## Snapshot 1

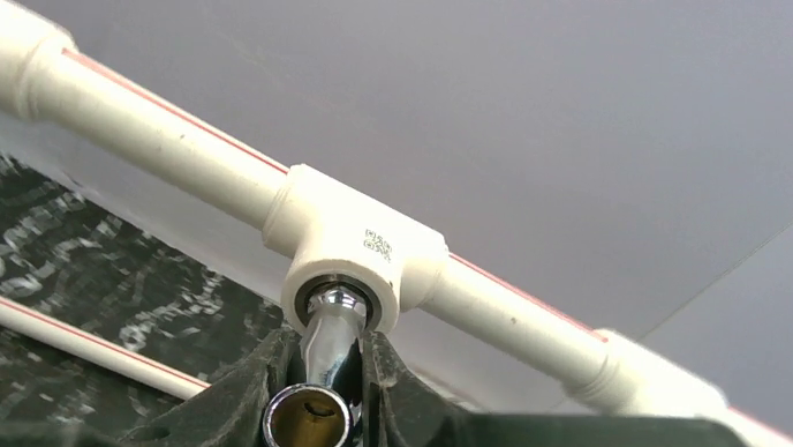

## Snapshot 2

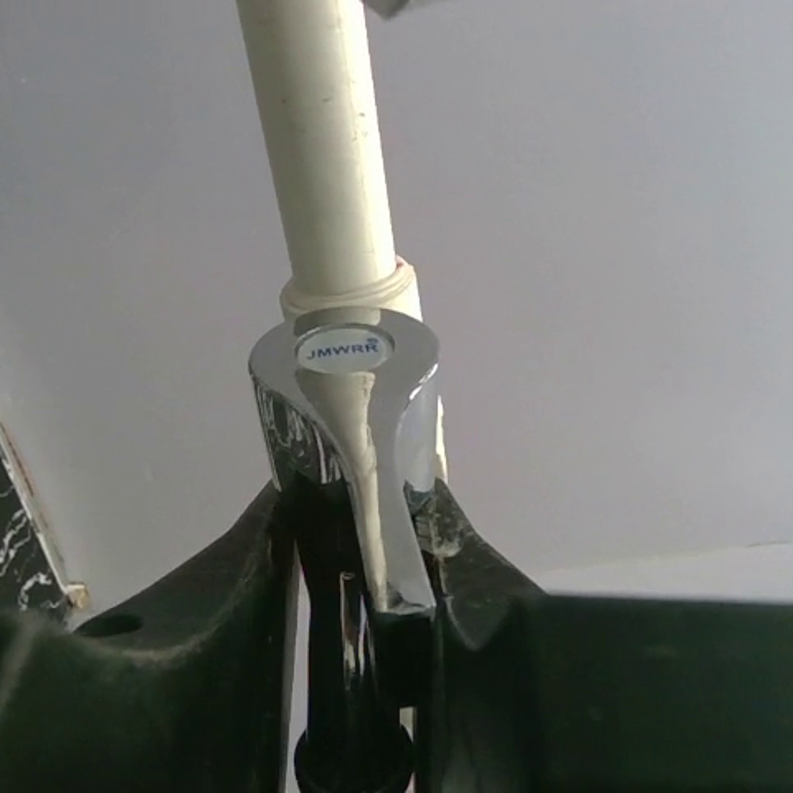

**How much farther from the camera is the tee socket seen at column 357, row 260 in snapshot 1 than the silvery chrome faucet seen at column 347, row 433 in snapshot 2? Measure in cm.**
3.4

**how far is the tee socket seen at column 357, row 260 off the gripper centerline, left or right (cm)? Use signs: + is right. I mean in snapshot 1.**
1.0

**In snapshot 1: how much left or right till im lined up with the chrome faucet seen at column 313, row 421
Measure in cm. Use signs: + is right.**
-0.1

